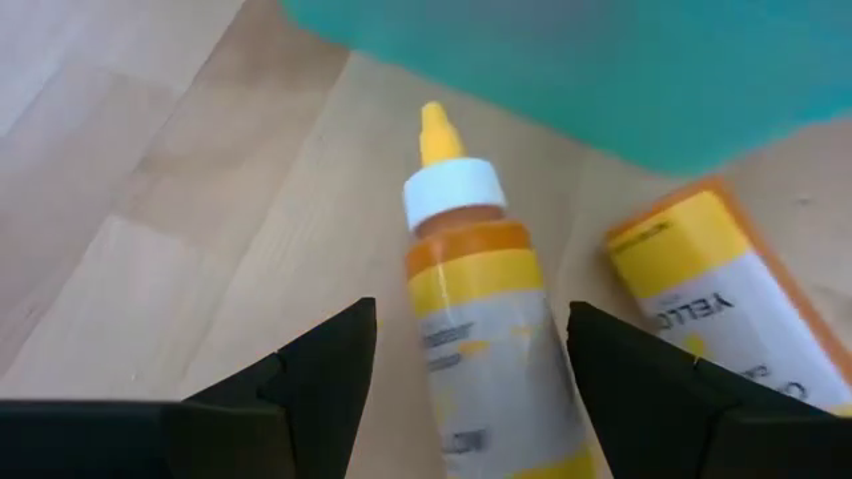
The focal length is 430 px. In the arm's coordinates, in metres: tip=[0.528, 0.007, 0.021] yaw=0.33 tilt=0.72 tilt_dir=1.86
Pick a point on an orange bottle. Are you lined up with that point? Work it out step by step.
Orange bottle: at (503, 401)
Going straight down, the gripper lands at: (469, 318)
Error right in the image: about 0.005 m
Error up in the image: about -0.020 m
Image right, in the arm's axes = (cos(yaw), sin(yaw)) = (cos(0.33), sin(0.33)) = (0.946, 0.324)
Image up, in the arm's axes = (-sin(yaw), cos(yaw)) = (-0.324, 0.946)
Move = error right * image right + error up * image up = 0.005 * (0.946, 0.324) + (-0.020) * (-0.324, 0.946) = (0.011, -0.017) m
Target = tip + move = (0.528, 0.007) + (0.011, -0.017) = (0.539, -0.010) m
Distance to move = sqrt(0.011^2 + (-0.017)^2) = 0.02025 m
Lined up (within 0.02 m)? 0.02025 >= 0.02, so no
